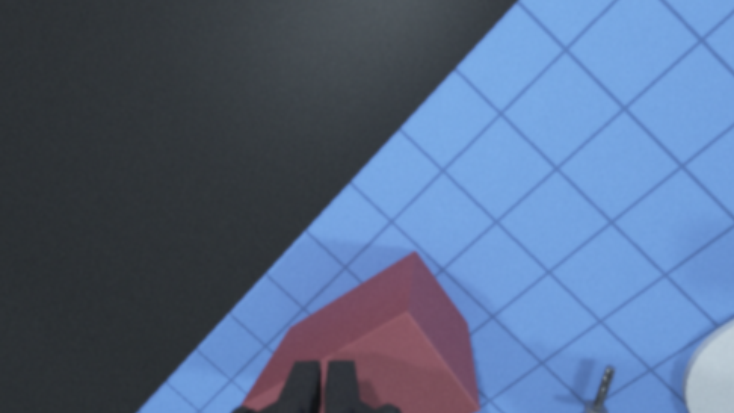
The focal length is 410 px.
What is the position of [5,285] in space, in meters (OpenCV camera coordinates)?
(-1.032, 0.225, 1.155)

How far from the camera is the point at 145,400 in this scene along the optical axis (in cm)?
117.8

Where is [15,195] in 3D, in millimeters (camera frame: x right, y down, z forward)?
(-927, -27, 1074)

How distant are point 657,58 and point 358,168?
730mm

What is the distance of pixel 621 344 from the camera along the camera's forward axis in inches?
9.28

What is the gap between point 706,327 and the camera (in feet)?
0.743

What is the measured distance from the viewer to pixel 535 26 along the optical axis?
0.204 m

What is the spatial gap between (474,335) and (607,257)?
85 mm

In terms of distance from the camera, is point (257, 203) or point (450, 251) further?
point (257, 203)

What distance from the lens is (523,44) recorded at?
0.207 metres

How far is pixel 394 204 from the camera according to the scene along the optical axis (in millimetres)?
237

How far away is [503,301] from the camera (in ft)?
0.789

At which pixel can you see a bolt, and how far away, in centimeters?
(600, 398), 23.7 centimeters

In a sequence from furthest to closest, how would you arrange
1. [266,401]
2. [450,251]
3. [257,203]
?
[257,203]
[450,251]
[266,401]

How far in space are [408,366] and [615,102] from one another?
16.1 centimetres

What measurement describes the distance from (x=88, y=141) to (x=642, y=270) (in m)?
1.151

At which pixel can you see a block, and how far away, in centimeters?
(388, 350), 17.5 centimeters

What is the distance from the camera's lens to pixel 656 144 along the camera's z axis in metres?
0.208
